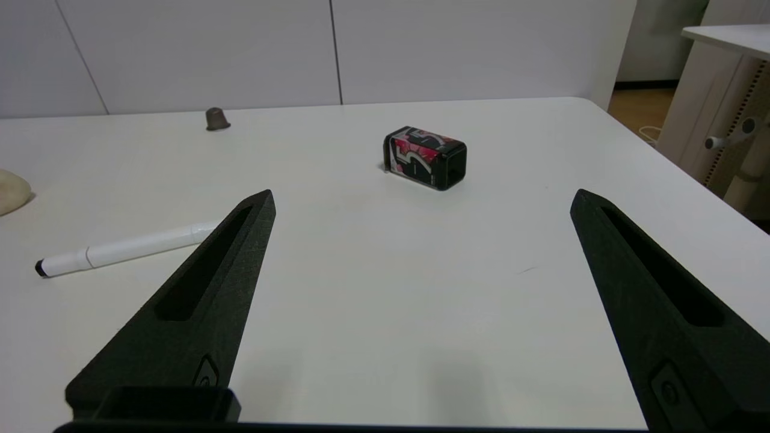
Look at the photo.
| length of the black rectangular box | 9.1 cm |
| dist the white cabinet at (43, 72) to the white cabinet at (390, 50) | 56.4 cm |
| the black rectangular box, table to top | 4.5 cm |
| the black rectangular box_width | 5.1 cm |
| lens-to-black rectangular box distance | 38.2 cm |
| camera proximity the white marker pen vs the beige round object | the white marker pen |
